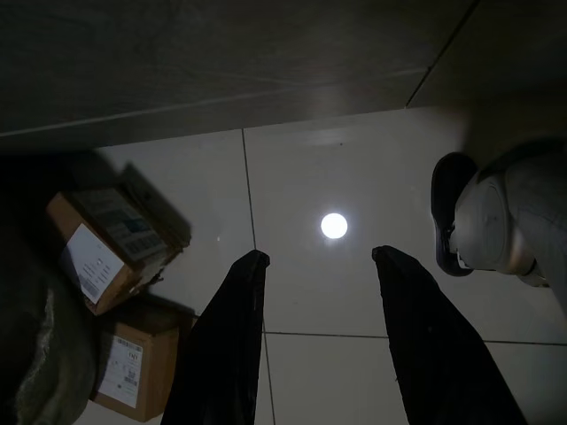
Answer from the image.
the spot at pixel <344, 180> distance from viewpoint (mm) = 623
the spot at pixel <547, 256> z-depth (mm) = 191
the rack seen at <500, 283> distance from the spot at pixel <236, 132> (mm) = No rack in this image.
can see the pale tiled floor = Yes.
